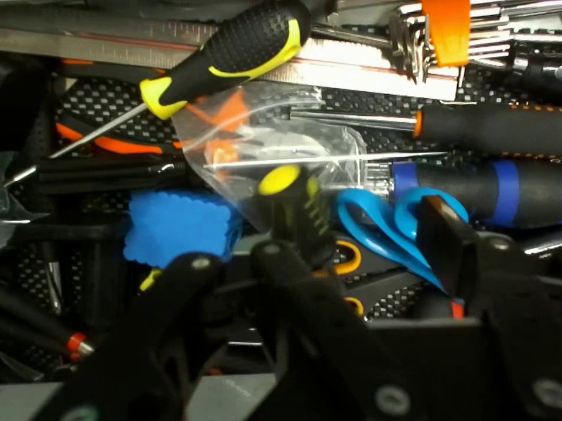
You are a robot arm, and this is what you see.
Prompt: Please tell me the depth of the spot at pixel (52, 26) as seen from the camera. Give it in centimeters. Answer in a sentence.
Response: Seen from the camera, the spot at pixel (52, 26) lies at a depth of 28.6 centimeters.

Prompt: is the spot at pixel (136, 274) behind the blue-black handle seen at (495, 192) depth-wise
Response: Yes.

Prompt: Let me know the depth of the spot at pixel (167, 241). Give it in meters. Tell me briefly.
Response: The depth of the spot at pixel (167, 241) is 0.294 meters.

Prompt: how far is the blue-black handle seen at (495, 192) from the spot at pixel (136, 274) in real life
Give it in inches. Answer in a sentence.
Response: Measured point to point, the spot at pixel (136, 274) and the blue-black handle seen at (495, 192) are 9.8 inches apart.

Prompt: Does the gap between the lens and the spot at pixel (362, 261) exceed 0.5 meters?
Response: No.

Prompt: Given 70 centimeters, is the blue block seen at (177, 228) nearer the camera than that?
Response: Yes.

